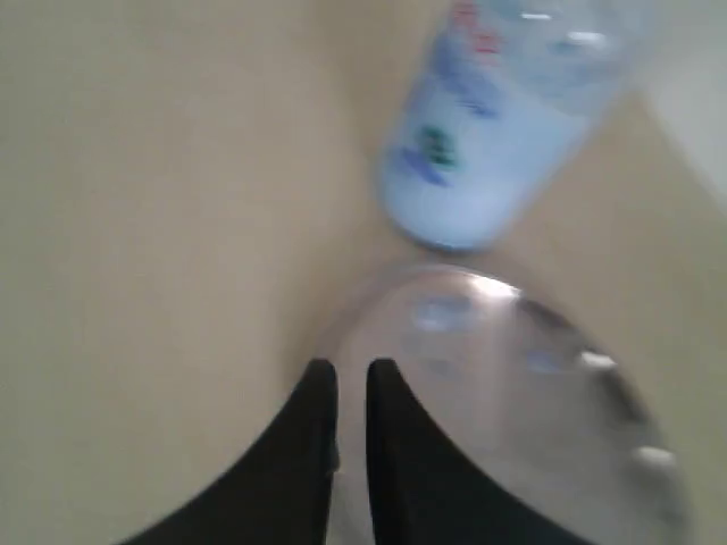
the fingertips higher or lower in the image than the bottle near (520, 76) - lower
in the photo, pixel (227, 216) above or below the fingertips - above
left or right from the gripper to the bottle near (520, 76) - right
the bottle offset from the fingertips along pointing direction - 153 mm
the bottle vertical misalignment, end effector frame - 57 mm up
